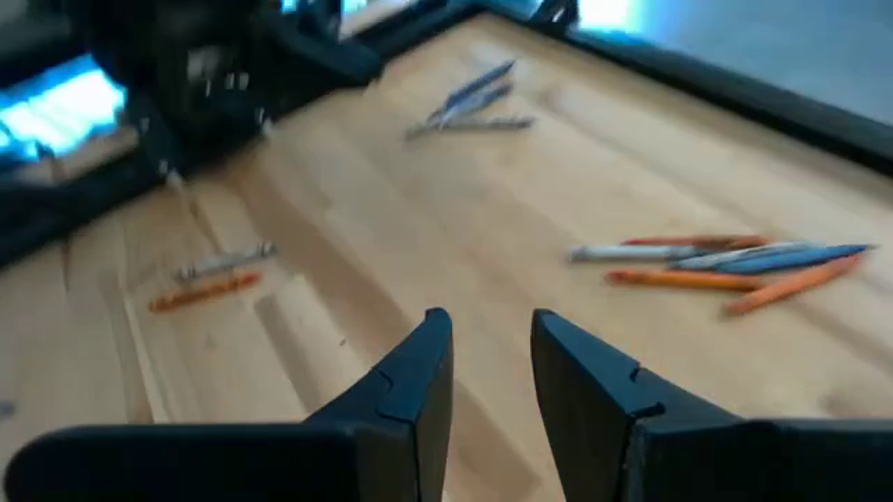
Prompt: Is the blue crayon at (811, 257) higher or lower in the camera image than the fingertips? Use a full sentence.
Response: The blue crayon at (811, 257) is higher in the camera image.

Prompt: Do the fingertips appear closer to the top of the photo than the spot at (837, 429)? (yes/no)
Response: Yes.

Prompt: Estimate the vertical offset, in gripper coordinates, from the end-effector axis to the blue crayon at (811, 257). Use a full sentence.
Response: For the arm to point straight at the blue crayon at (811, 257), its up/down shift in the end effector's frame is 47 mm down.

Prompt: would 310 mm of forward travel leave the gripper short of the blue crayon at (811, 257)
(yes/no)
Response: No.

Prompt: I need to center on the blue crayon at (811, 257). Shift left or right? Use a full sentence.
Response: To grasp the blue crayon at (811, 257), the jaws have to slide right.

